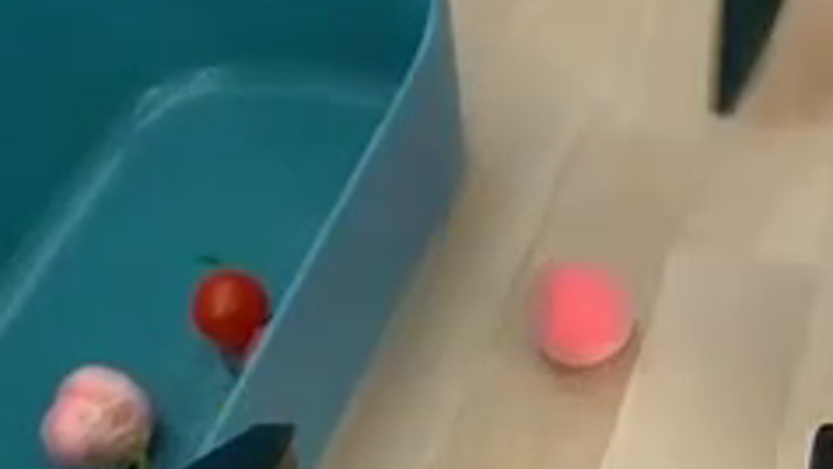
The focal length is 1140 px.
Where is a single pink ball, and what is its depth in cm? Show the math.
Location: (586, 320)
Endpoints: (584, 264), (584, 369)
Span in the image = 369 - 264 = 105 px
True span: about 3.2 cm
Distance from the camera = focal length * true span / span in the image = 1140 * 3.2 / 105 = 34.7 cm
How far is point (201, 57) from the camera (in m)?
0.472
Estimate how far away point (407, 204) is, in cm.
36.4
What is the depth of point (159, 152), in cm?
46.1
